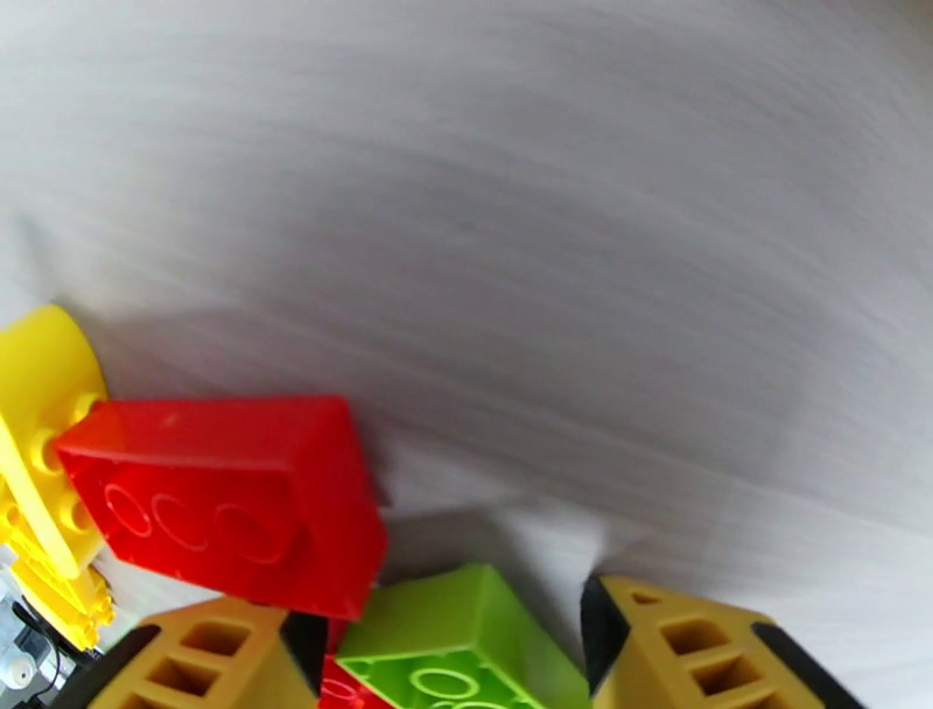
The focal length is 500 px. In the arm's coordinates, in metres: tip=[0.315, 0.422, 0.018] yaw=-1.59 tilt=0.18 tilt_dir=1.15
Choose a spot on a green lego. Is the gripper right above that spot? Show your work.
Green lego: pixel (468, 630)
Spot straight below the gripper: (474, 604)
Gap right in the image ≈ 0.001 m
Gap up in the image ≈ 0.010 m (measured in the arm's xy plane; from this camera angle, the point appears below the landing spot)
Image right, in the arm's axes = (cos(yaw), sin(yaw)) = (cos(-1.59), sin(-1.59)) = (-0.019, -1.000)
Image up, in the arm's axes = (-sin(yaw), cos(yaw)) = (1.000, -0.019)
Move = gap right × image right + gap up × image up = 0.001 × (-0.019, -1.000) + 0.010 × (1.000, -0.019) = (0.010, -0.001) m
Goal = tip + move = (0.315, 0.422) + (0.010, -0.001) = (0.325, 0.421) m
Length of the move = √(0.010² + (-0.001)²) = 0.010 m
Lined up (within 0.02 m)? 0.010 < 0.02, so yes
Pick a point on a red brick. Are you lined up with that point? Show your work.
Red brick: pixel (234, 500)
Spot straight below the gripper: (474, 604)
Gap right in the image ≈ -0.034 m
Gap up in the image ≈ 0.035 m
Image right, in the arm's axes = (cos(yaw), sin(yaw)) = (cos(-1.59), sin(-1.59)) = (-0.019, -1.000)
Image up, in the arm's axes = (-sin(yaw), cos(yaw)) = (1.000, -0.019)
Move = gap right × image right + gap up × image up = -0.034 × (-0.019, -1.000) + 0.035 × (1.000, -0.019) = (0.036, 0.033) m
Goal = tip + move = (0.315, 0.422) + (0.036, 0.033) = (0.351, 0.455) m
Length of the move = √(0.036² + 0.033²) = 0.049 m
Lined up (within 0.02 m)? 0.049 ≥ 0.02, so no
